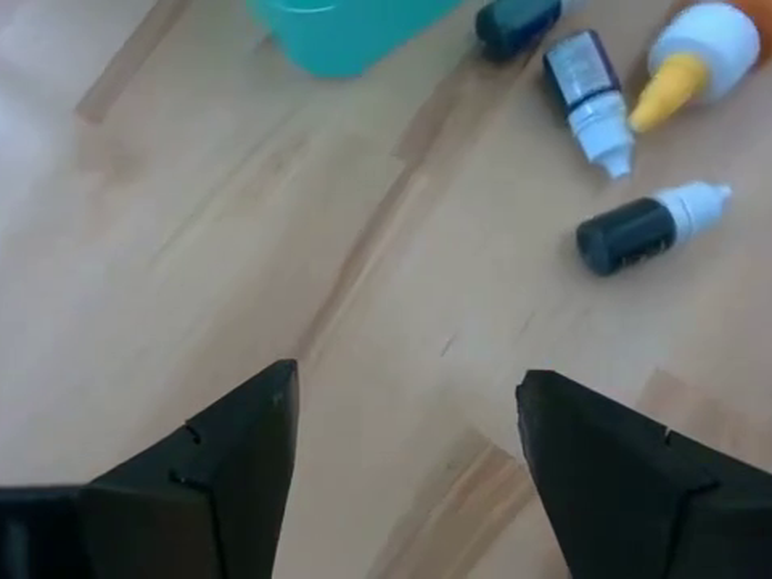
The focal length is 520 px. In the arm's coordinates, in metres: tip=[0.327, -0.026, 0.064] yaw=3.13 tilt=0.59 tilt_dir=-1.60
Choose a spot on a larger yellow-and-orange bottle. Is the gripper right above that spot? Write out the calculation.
Larger yellow-and-orange bottle: pixel (724, 37)
Spot straight below the gripper: (396, 397)
Gap right in the picture: about 0.096 m
Gap up in the picture: about 0.102 m
Picture right, in the arm's axes = (cos(yaw), sin(yaw)) = (cos(3.13), sin(3.13)) = (-1.000, 0.012)
Picture up, in the arm's axes = (-sin(yaw), cos(yaw)) = (-0.012, -1.000)
Move = gap right * picture right + gap up * picture up = 0.096 * (-1.000, 0.012) + 0.102 * (-0.012, -1.000) = (-0.097, -0.101) m
Target = tip + move = (0.327, -0.026) + (-0.097, -0.101) = (0.230, -0.127) m
Length of the move = sqrt((-0.097)^2 + (-0.101)^2) = 0.140 m
Lined up (within 0.02 m)? 0.140 >= 0.02, so no
